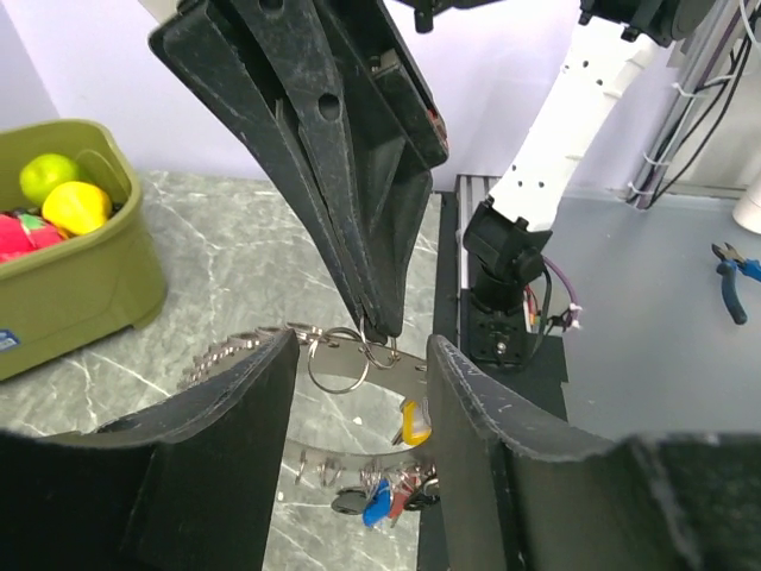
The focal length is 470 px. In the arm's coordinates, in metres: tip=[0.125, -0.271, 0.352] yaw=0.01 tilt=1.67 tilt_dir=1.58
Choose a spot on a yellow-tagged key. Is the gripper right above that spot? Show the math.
Yellow-tagged key: at (416, 431)
Going straight down, the gripper lands at: (362, 380)
Error right in the image ≈ 0.020 m
Error up in the image ≈ -0.002 m
Image right, in the arm's axes = (cos(yaw), sin(yaw)) = (cos(0.01), sin(0.01)) = (1.000, 0.010)
Image up, in the arm's axes = (-sin(yaw), cos(yaw)) = (-0.010, 1.000)
Move = error right × image right + error up × image up = 0.020 × (1.000, 0.010) + (-0.002) × (-0.010, 1.000) = (0.020, -0.002) m
Target = tip + move = (0.125, -0.271) + (0.020, -0.002) = (0.145, -0.273) m
Distance to move = √(0.020² + (-0.002)²) = 0.02010 m
Lined up (within 0.02 m)? 0.02010 ≥ 0.02, so no
